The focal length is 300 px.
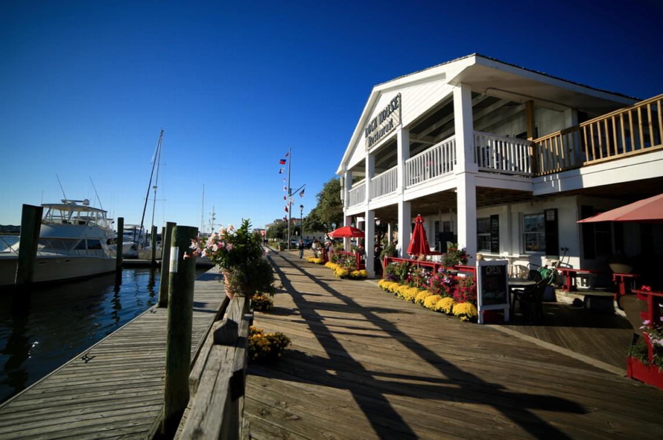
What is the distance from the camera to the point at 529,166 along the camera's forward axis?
888cm

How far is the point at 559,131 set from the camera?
805 cm

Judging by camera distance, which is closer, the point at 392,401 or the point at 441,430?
the point at 441,430

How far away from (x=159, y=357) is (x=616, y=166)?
10.3m

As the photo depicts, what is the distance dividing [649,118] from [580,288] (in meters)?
4.73

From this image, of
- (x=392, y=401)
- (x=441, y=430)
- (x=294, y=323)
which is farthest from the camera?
(x=294, y=323)

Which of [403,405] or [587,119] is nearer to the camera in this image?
[403,405]

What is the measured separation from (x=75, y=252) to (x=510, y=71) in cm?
2431

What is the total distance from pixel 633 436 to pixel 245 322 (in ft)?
12.6

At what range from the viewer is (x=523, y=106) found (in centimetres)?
1016

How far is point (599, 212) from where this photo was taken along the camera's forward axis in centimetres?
919

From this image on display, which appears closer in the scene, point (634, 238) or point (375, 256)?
point (634, 238)

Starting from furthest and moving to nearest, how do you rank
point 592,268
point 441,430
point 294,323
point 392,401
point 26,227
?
point 26,227, point 592,268, point 294,323, point 392,401, point 441,430

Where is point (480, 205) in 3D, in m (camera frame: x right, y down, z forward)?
(5.64, -0.56, 11.48)

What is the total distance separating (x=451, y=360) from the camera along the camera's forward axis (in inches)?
177

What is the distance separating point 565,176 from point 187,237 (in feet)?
29.5

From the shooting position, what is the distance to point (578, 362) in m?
4.43

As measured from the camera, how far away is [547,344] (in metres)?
5.13

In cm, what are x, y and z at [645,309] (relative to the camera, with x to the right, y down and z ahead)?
(426, 122, 412)

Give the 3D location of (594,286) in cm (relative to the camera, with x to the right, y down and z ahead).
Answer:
(757, 192, 876)

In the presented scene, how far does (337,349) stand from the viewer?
4996 mm

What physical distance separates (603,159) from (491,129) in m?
5.26

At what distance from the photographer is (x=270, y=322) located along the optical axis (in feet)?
21.4
